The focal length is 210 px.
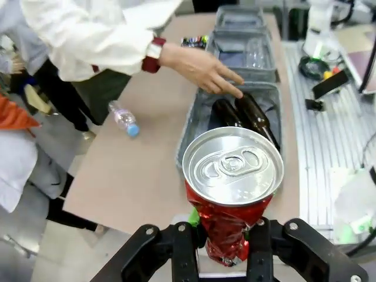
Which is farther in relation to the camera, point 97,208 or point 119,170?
point 119,170

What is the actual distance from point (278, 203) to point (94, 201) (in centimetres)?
44.9

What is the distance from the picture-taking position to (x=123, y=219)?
0.466 m

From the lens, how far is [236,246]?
0.124 meters

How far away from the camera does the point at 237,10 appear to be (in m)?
0.942

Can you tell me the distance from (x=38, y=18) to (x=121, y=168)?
20.39 inches

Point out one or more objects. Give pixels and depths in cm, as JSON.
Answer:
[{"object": "crushed red can", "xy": [232, 176], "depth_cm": 10.1}]

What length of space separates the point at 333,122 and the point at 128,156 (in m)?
0.724

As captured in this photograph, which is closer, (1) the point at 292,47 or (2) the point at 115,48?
(2) the point at 115,48

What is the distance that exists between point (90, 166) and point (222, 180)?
567 millimetres

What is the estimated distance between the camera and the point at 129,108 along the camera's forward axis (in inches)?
27.35

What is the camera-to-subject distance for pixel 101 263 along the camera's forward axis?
3.785 ft

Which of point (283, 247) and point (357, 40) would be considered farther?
point (357, 40)

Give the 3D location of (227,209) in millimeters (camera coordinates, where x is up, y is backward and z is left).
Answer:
(-30, -95, -18)

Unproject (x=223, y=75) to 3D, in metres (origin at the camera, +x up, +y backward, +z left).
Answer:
(0.161, -0.477, -0.081)

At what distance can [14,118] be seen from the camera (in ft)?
2.149

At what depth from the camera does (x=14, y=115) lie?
26.02 inches

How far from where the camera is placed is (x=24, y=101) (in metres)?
1.835
